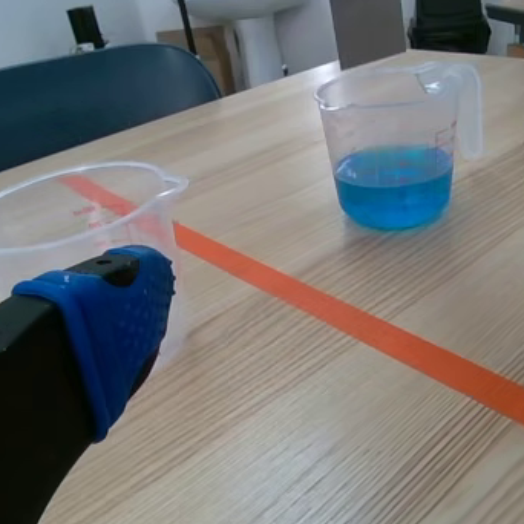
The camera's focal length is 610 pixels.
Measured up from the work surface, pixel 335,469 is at 0 cm.
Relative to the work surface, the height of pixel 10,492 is 13 cm.
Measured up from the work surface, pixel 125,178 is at 8 cm.
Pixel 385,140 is 7 cm above the work surface.
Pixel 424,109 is 8 cm above the work surface.
